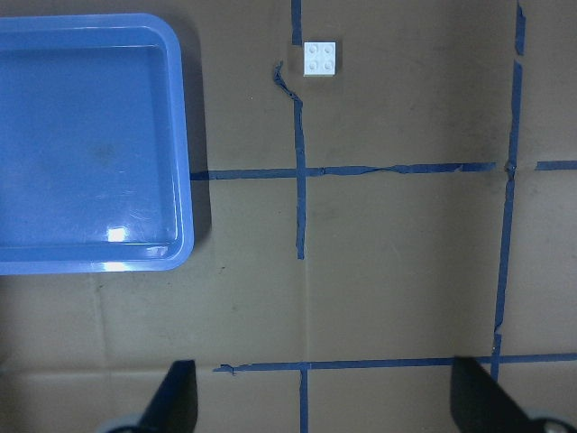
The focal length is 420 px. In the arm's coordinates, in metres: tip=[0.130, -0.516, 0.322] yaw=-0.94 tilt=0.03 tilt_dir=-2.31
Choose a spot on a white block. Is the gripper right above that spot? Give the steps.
White block: pixel (319, 53)
Spot straight below the gripper: (299, 227)
Gap right in the picture: about 0.022 m
Gap up in the picture: about 0.184 m
Picture right, in the arm's axes = (cos(yaw), sin(yaw)) = (cos(-0.94), sin(-0.94)) = (0.590, -0.808)
Picture up, in the arm's axes = (-sin(yaw), cos(yaw)) = (0.808, 0.590)
Move = gap right * picture right + gap up * picture up = 0.022 * (0.590, -0.808) + 0.184 * (0.808, 0.590) = (0.162, 0.091) m
Goal = tip + move = (0.130, -0.516) + (0.162, 0.091) = (0.292, -0.425) m
Length of the move = sqrt(0.162^2 + 0.091^2) = 0.186 m
Lined up (within 0.02 m)? 0.186 >= 0.02, so no
